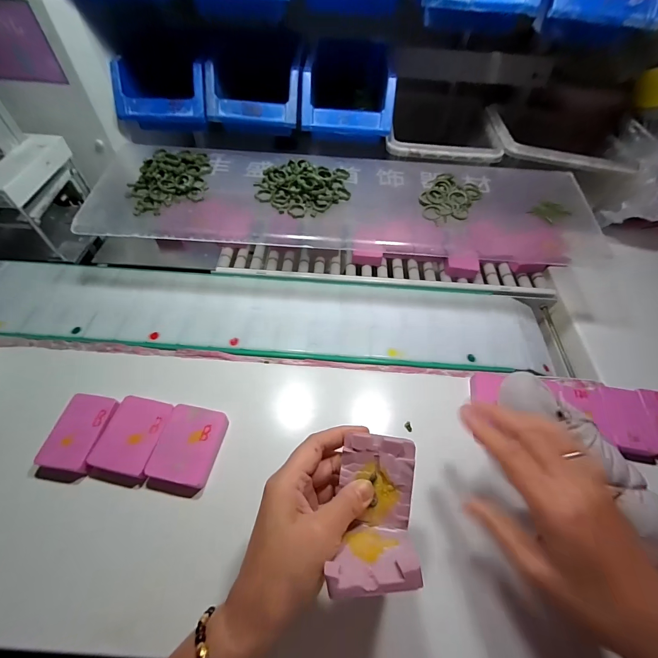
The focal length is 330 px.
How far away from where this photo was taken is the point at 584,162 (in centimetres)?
45.0

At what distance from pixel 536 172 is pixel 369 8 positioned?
34.1 centimetres

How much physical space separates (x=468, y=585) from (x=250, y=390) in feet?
1.98

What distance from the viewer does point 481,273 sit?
1.585 ft

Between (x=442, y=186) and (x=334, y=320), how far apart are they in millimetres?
219

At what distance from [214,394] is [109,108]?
20.96 inches

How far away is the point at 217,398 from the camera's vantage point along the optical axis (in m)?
0.74

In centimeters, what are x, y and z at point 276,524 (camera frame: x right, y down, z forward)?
(-3.4, 12.6, 21.1)

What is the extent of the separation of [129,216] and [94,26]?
24.1cm

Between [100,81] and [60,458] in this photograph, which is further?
[100,81]

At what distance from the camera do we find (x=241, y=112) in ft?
1.44

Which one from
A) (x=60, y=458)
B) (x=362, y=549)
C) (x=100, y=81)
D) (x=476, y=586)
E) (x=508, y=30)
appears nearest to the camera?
(x=362, y=549)

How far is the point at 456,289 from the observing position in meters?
0.45

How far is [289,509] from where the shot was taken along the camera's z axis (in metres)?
0.22

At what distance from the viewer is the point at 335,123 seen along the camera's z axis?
0.45 metres

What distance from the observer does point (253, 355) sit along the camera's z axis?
390mm

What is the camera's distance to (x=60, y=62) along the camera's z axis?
1.308 ft

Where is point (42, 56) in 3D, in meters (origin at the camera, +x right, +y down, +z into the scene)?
(-0.348, -0.331, 0.396)

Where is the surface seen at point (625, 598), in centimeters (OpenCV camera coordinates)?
(16.6, 15.1, 18.3)

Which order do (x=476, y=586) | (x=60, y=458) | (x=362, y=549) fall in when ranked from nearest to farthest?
(x=362, y=549) → (x=476, y=586) → (x=60, y=458)

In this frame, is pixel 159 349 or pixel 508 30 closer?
pixel 159 349

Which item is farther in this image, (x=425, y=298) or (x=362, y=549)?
(x=425, y=298)

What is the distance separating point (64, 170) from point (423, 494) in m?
0.61
